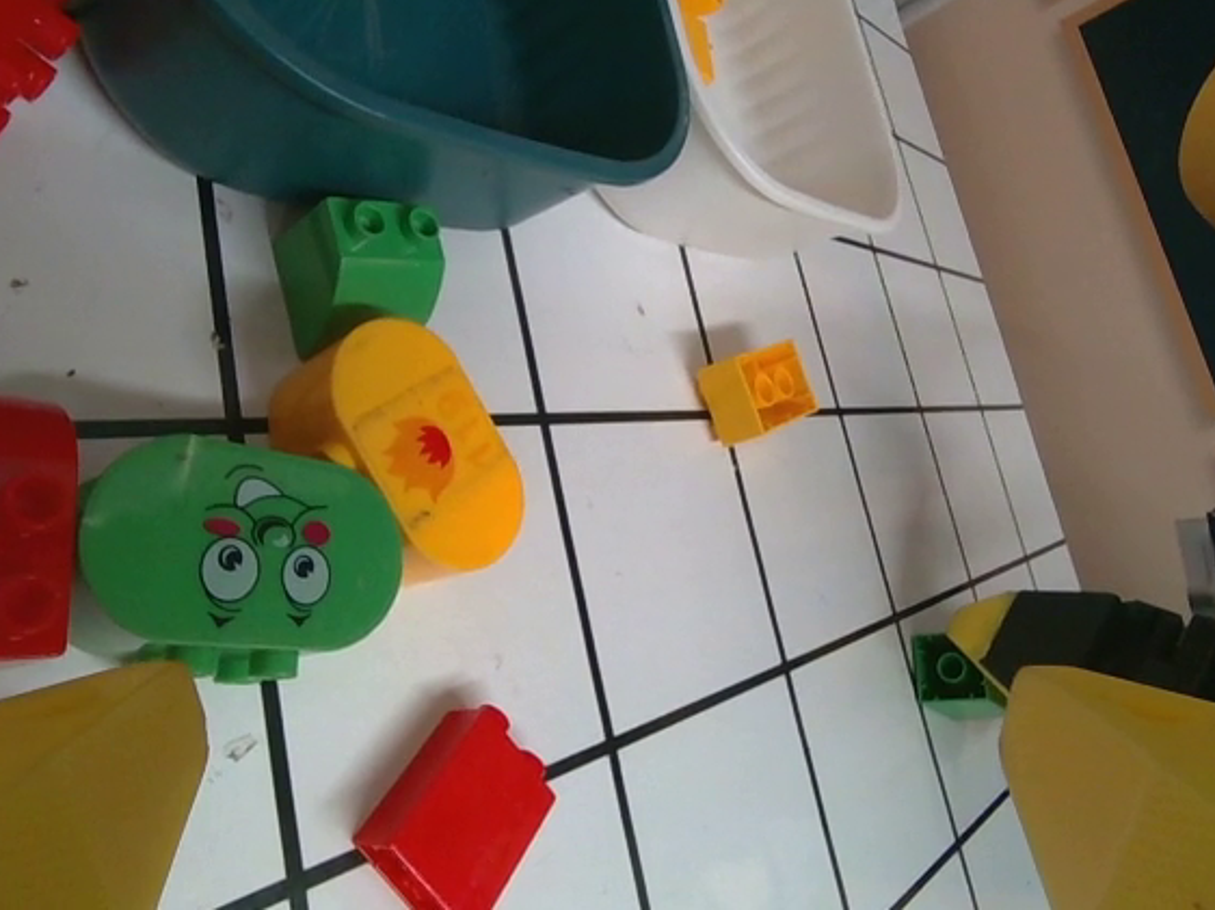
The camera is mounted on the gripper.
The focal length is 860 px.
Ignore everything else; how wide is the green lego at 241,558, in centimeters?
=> Approximately 4.2 cm
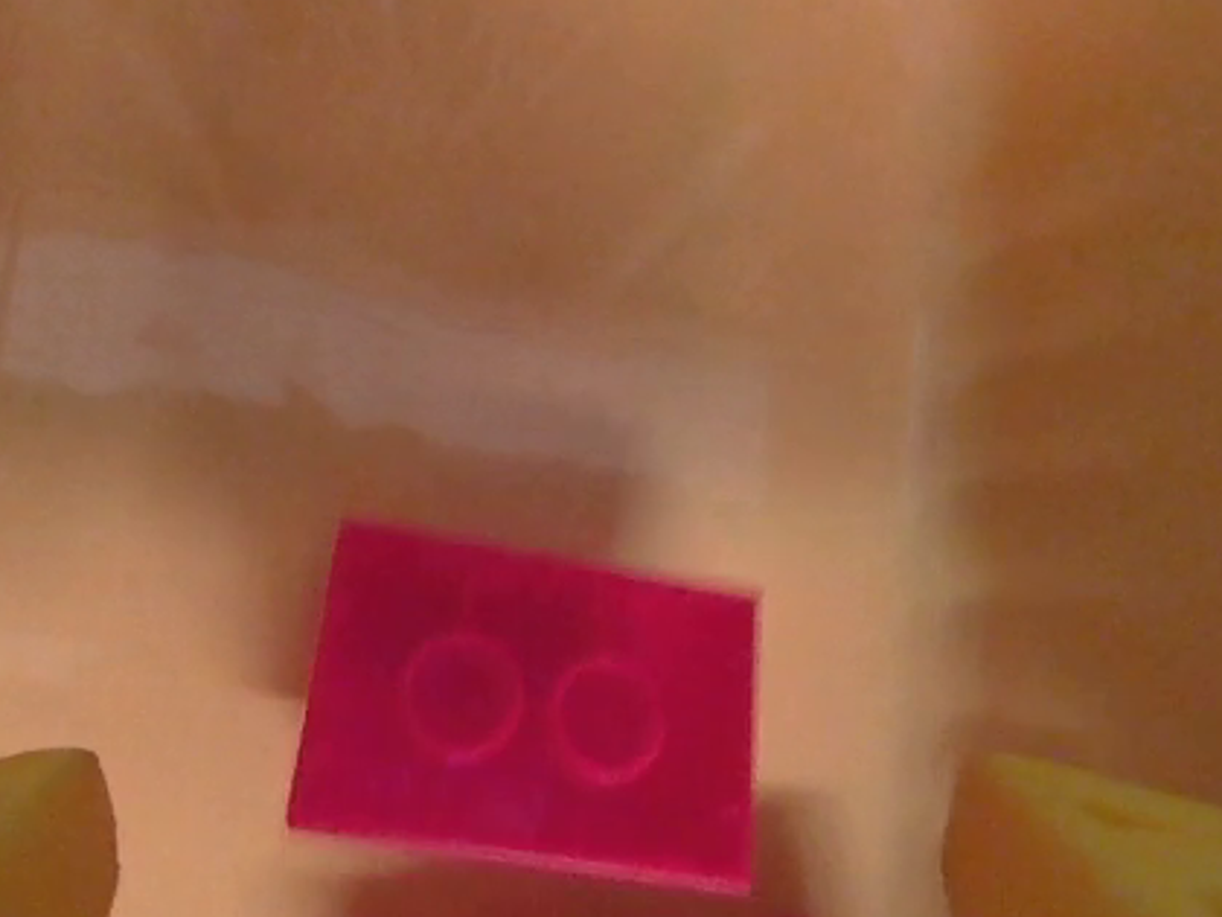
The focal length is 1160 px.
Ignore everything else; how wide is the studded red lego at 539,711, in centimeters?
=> Approximately 3.1 cm
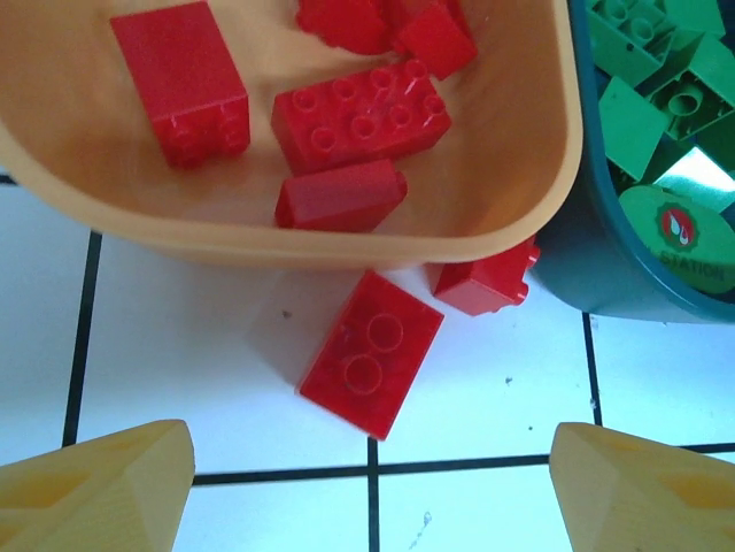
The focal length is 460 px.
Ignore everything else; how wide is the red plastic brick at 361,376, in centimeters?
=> Approximately 3.2 cm
